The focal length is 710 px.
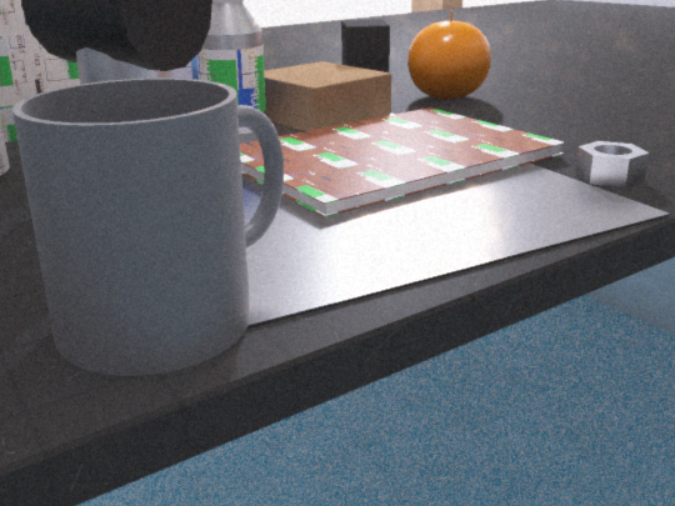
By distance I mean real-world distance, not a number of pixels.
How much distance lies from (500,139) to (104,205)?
1.234 ft

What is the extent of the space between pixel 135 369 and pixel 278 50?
86.8 centimetres

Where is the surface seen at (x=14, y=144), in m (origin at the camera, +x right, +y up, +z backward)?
(-0.280, 0.094, -0.602)

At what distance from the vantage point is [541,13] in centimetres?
148.0

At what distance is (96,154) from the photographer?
24.2 centimetres

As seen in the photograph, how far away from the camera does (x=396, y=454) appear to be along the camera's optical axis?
135.3 cm

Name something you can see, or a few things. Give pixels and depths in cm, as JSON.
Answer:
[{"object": "mug", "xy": [144, 218], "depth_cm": 25.4}, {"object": "box", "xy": [325, 95], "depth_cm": 60.7}, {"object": "bottle", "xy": [234, 49], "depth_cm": 58.5}]

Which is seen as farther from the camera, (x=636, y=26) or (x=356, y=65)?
(x=636, y=26)

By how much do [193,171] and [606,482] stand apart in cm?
123.5

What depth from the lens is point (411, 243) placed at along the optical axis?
1.303 ft

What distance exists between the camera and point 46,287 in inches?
11.14

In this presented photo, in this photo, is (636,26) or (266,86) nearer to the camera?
(266,86)

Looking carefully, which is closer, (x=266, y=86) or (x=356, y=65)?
(x=266, y=86)

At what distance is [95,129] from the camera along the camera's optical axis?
0.782 feet

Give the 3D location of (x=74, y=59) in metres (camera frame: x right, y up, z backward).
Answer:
(-0.166, 0.122, -0.436)

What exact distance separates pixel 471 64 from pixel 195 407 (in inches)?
20.57

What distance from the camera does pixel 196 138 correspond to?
254 mm

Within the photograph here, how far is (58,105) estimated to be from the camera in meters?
0.30
